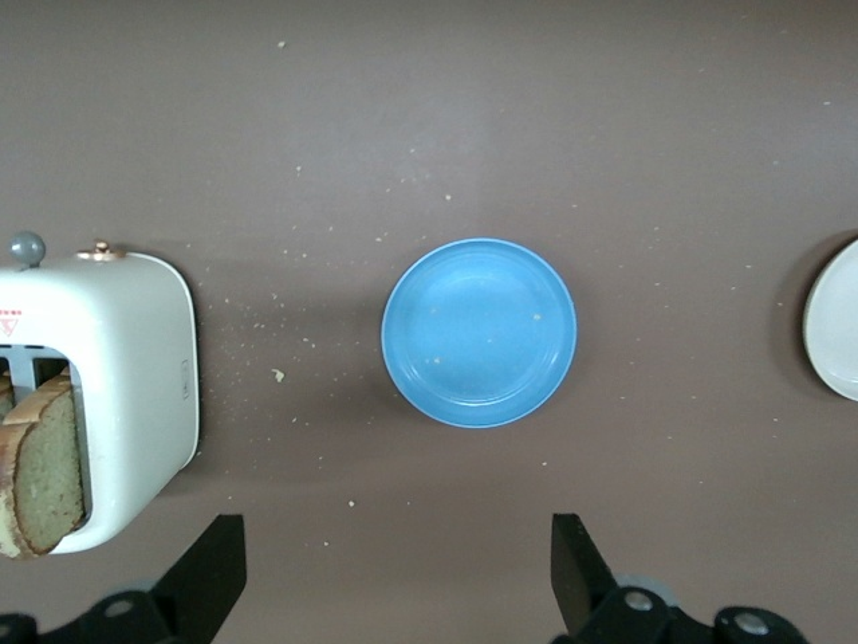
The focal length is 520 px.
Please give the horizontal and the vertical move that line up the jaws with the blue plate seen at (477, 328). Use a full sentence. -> To point right at the blue plate seen at (477, 328), I need to shift 5.6 centimetres right and 2.8 centimetres up.
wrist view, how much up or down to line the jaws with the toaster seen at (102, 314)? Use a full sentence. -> The TCP, moving up or down in the tool frame to center on the toaster seen at (102, 314), needs to go 5.3 centimetres up.
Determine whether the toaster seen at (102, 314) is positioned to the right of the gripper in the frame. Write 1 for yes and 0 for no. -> 0
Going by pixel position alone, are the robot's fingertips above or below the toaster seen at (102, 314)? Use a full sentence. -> The robot's fingertips appear below the toaster seen at (102, 314) in the shot.
